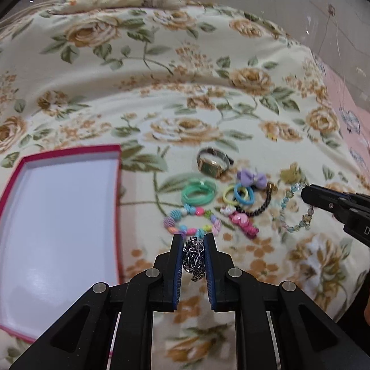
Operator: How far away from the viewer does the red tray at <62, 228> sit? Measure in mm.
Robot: 188 millimetres
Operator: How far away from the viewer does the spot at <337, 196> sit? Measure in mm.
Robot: 117 millimetres
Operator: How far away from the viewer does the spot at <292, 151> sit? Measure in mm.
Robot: 362 millimetres
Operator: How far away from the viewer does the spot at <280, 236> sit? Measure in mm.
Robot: 203 millimetres
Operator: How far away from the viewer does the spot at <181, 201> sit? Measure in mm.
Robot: 241 millimetres
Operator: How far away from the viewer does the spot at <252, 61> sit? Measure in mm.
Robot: 526 millimetres
